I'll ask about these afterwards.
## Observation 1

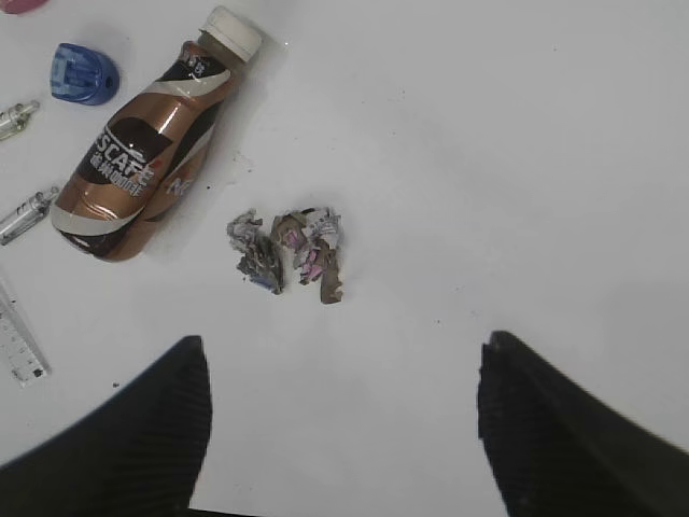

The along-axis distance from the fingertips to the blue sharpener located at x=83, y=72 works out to 26cm.
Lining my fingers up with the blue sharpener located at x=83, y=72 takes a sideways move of 16cm left.
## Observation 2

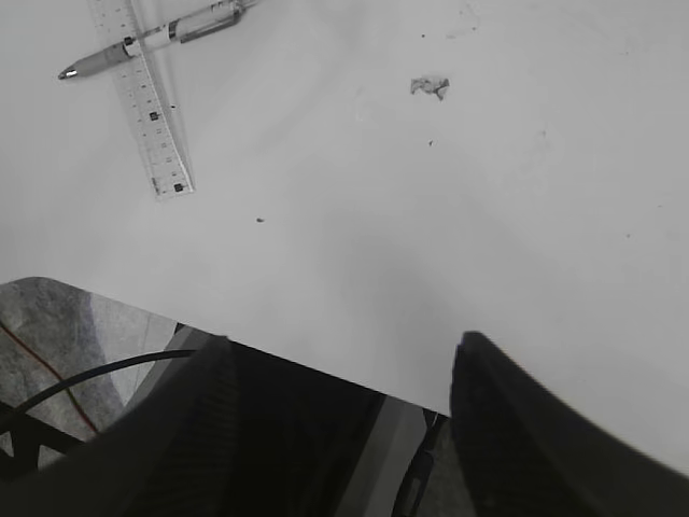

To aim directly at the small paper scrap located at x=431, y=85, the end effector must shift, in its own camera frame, up.
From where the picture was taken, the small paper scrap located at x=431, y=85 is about 33cm away.
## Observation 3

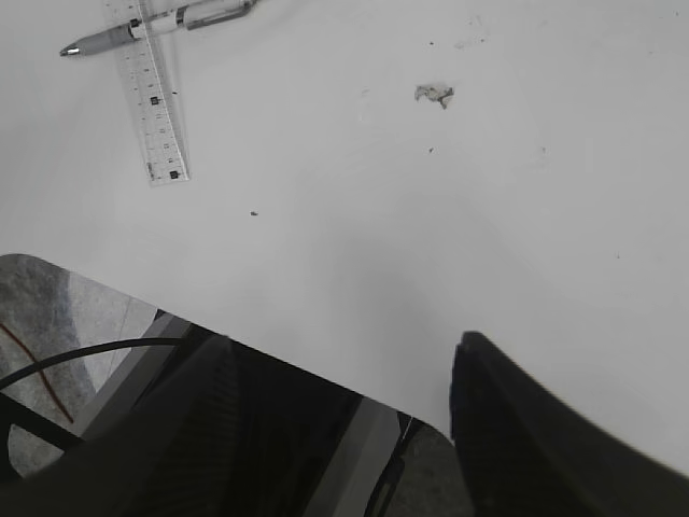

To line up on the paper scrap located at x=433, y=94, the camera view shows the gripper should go up.
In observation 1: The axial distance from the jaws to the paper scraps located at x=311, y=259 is 19cm.
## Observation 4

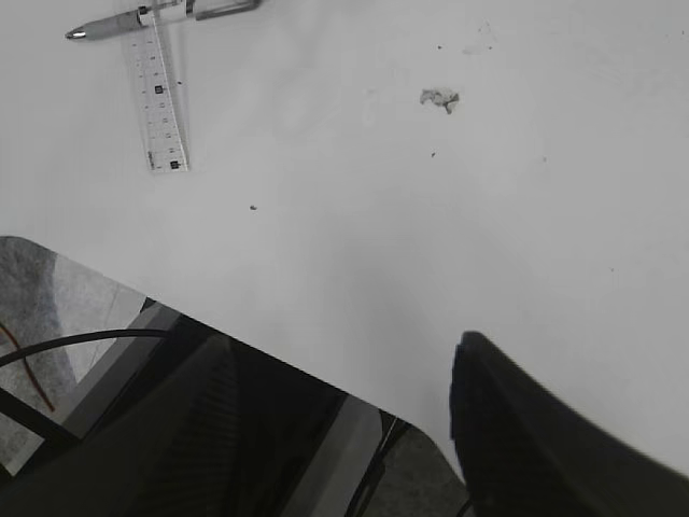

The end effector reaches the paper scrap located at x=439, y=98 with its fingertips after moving 7cm right, 1cm up and 24cm forward.
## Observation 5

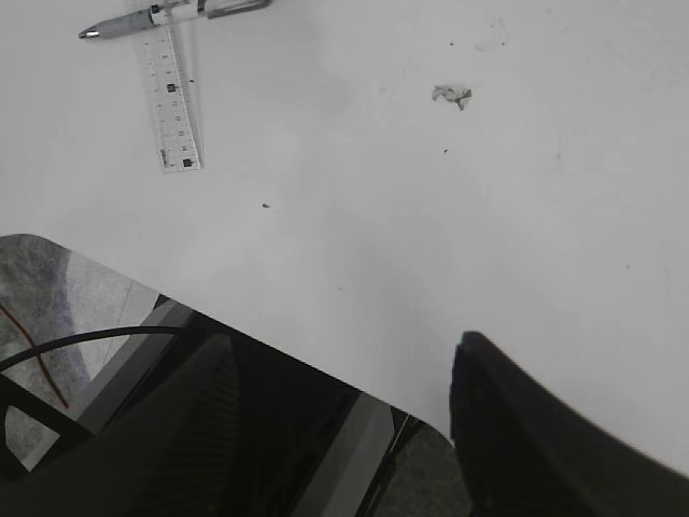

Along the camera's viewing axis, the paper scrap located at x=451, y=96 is 33cm out.
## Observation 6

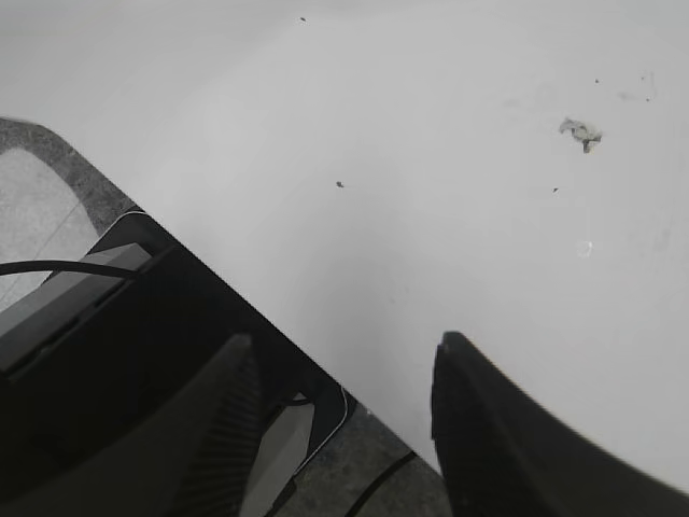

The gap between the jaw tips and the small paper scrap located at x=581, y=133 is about 25cm.
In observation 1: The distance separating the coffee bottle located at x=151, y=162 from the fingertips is 22cm.
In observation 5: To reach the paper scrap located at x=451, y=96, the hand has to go right.
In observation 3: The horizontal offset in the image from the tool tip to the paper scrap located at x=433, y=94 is 6cm right.
